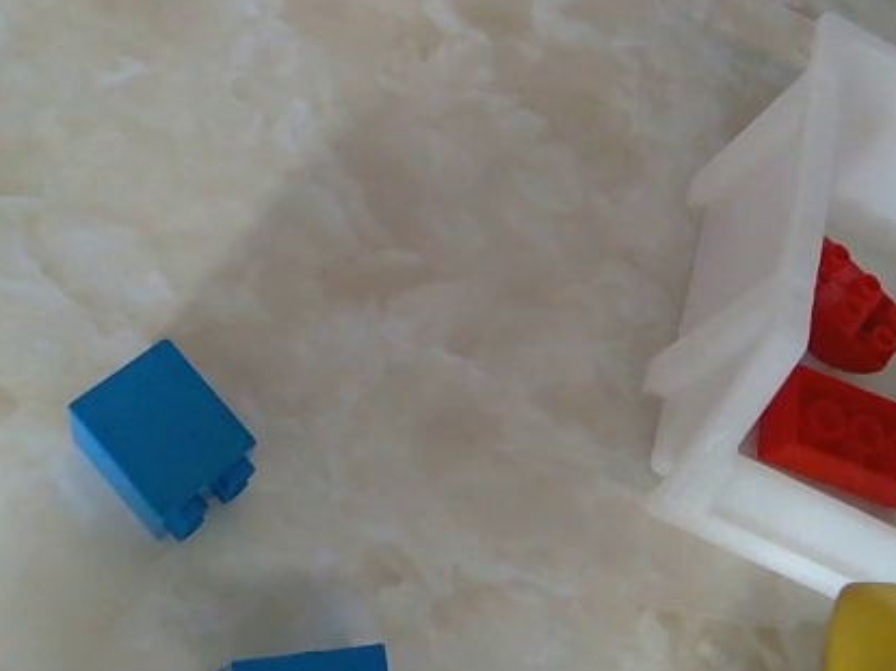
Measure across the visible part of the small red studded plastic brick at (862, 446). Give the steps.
Real size ~ 3.6 cm
Opposite edges: (845, 489), (882, 397)
Apparent size = sqrt((882 - 845)**2 + (489 - 397)**2) = 99 px
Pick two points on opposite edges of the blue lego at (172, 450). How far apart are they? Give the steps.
Real size ~ 4.1 cm
Opposite edges: (111, 378), (212, 497)
Apparent size = sqrt((212 - 111)**2 + (497 - 378)**2) = 156 px
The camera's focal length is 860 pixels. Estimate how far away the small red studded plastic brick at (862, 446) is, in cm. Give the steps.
Depth = focal length * real size / apparent size = 860 * 3.6 / 99 = 31.3 cm
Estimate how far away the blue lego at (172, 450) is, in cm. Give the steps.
Depth = focal length * real size / apparent size = 860 * 4.1 / 156 = 22.6 cm
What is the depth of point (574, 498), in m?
0.280
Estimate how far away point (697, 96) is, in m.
0.379
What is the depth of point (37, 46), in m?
0.296
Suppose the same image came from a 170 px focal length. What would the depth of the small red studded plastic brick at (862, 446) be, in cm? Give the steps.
Depth = focal length * real size / apparent size = 170 * 3.6 / 99 = 6.2 cm
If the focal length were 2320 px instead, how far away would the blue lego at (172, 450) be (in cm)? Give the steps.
Depth = focal length * real size / apparent size = 2320 * 4.1 / 156 = 61.0 cm
